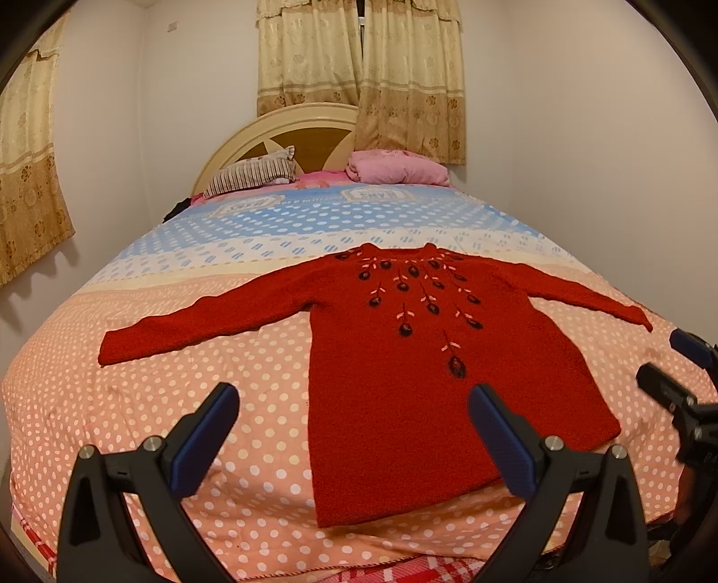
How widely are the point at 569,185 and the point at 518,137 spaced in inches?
26.24

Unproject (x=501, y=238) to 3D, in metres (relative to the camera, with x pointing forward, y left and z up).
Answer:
(0.676, -0.424, 0.191)

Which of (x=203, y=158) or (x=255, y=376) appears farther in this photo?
(x=203, y=158)

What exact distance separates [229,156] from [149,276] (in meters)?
1.52

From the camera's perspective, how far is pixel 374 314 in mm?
376

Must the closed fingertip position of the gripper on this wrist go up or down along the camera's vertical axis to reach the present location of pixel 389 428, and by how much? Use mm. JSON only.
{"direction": "down", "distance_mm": 80}

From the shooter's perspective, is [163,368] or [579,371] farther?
[163,368]

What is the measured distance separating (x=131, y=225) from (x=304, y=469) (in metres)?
2.28

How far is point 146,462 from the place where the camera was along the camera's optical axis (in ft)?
0.17

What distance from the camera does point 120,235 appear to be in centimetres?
144.3

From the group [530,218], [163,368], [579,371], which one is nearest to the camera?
[579,371]

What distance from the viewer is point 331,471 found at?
0.667 feet

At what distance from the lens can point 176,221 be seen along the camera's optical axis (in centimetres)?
103.3

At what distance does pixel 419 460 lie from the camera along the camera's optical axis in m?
0.21

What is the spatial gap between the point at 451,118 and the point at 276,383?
2.08 metres

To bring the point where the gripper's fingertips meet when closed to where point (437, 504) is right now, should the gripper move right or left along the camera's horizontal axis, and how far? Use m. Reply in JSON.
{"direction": "right", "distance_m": 0.073}

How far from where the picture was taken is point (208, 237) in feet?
2.45

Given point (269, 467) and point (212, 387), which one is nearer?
point (269, 467)

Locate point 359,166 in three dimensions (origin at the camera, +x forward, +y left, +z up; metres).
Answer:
(1.373, -0.045, 0.768)

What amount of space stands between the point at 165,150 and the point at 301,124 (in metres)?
1.14

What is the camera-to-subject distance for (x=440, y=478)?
0.625ft

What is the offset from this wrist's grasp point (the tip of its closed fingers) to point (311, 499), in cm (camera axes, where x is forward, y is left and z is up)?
(5.7, 3.3, -12.8)

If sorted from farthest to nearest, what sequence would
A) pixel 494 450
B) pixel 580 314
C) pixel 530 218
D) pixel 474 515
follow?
pixel 530 218 → pixel 580 314 → pixel 474 515 → pixel 494 450

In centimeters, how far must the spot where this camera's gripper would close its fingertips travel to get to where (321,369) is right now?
17.4

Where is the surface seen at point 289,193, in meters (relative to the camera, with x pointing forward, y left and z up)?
(1.231, 0.300, 0.547)

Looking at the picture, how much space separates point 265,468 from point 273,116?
2006 millimetres

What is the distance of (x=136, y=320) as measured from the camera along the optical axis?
1.268 feet
